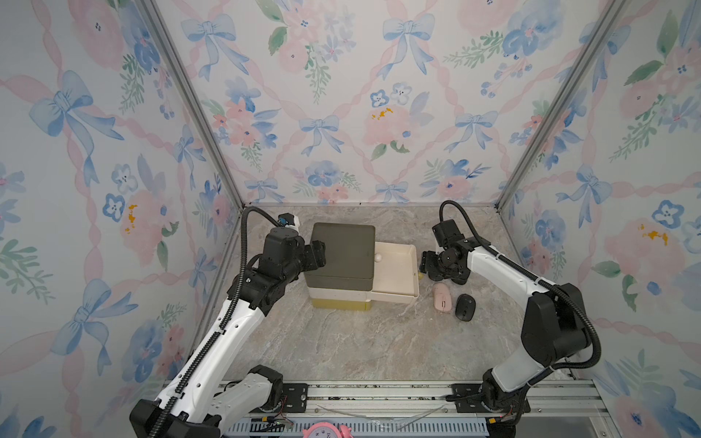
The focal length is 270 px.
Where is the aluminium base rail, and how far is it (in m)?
(553, 399), 0.769 m
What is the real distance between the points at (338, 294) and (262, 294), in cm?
39.5
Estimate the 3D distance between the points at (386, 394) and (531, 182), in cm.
93.9
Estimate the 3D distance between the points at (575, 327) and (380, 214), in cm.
81.7
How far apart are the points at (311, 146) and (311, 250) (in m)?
0.559
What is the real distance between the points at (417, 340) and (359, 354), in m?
0.189
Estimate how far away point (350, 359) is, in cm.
82.8
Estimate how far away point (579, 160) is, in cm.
84.1
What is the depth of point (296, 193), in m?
1.224
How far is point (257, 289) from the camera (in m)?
0.491
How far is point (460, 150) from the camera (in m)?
1.061
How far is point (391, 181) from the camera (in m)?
1.190
